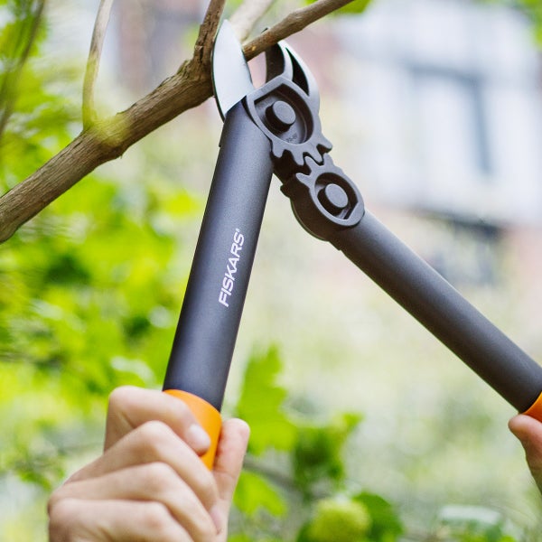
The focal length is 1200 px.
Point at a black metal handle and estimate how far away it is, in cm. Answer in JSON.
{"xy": [223, 262], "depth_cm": 72.8}
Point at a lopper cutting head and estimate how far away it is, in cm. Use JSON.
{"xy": [240, 72], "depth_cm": 80.5}
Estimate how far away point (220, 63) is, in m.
0.79
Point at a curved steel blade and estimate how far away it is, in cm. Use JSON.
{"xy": [229, 70], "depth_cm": 79.9}
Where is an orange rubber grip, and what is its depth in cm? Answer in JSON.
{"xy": [203, 419], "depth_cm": 68.8}
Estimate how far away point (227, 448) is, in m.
0.72
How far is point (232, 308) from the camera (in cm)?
72.2
